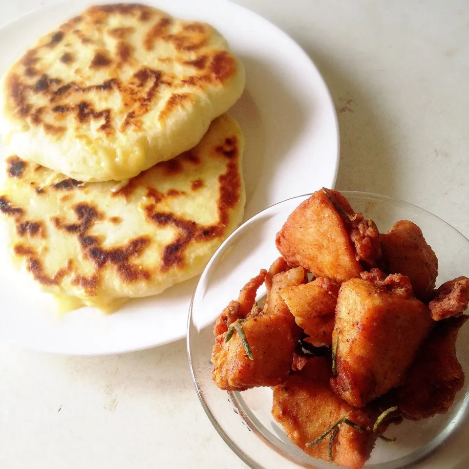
(1) The rosemary needle at (334,355) — real length? A rough figure will do.
Solution: Maybe 0.02 metres.
(2) is the fried chicken piece at (375,337) thinner than 0.06 metres across
True or false?
Solution: True
(3) Not the length, the width: how wide is the rosemary sprig at (354,425)? A rough figure will do.
Solution: 0.02 metres, roughly.
(4) Please report the distance between the lens and the rosemary needle at (334,355). A rough figure will do.
Solution: About 0.38 metres.
(5) Longest dimension, the fried chicken piece at (375,337) vs the rosemary sprig at (354,425): which is greater?
Solution: The fried chicken piece, in real size.
(6) What is the depth value of the rosemary sprig at (354,425)? A rough figure will do.
Solution: Maybe 0.37 metres.
